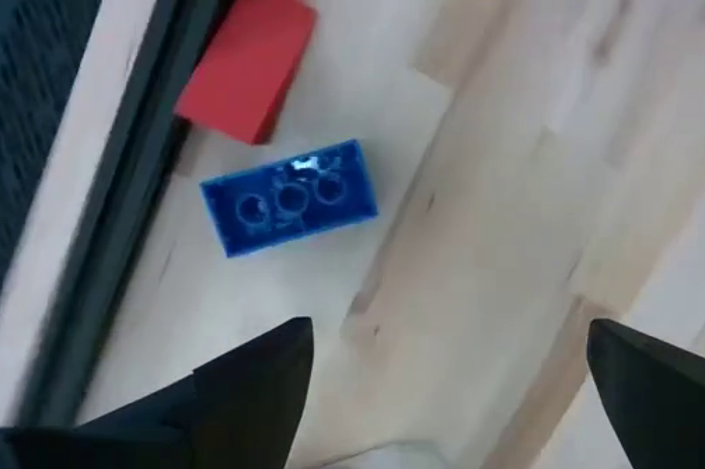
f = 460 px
Determine whether the blue block at 289,212 is narrower than 4 cm. (Y/N) Y.
How far is the blue block at 289,212 away from the red block at 248,69? Tell me briefly. Roughly 5.3 cm.
Let me know the length of the blue block at 289,212. Tell me briefly. Roughly 6.1 cm at its longest.
Guess how far the blue block at 289,212 is from the lens. Tell me briefly. Around 17.5 cm.
